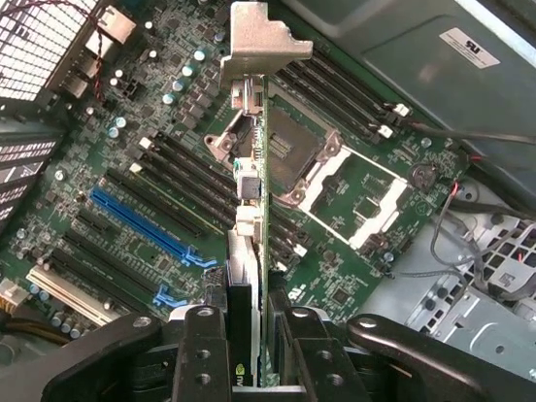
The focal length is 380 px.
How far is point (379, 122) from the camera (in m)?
0.305
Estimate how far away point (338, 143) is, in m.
0.307
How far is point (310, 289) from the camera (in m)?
0.326
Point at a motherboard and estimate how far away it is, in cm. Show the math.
Pixel: (124, 221)
Edges: (71, 100), (369, 293)
Span in pixels = √((369 − 71)² + (293 − 100)²) = 355 px
Actual span ≈ 29.3 cm
Depth = focal length × actual span ÷ span in pixels = 380 × 29.3 ÷ 355 = 31.4 cm
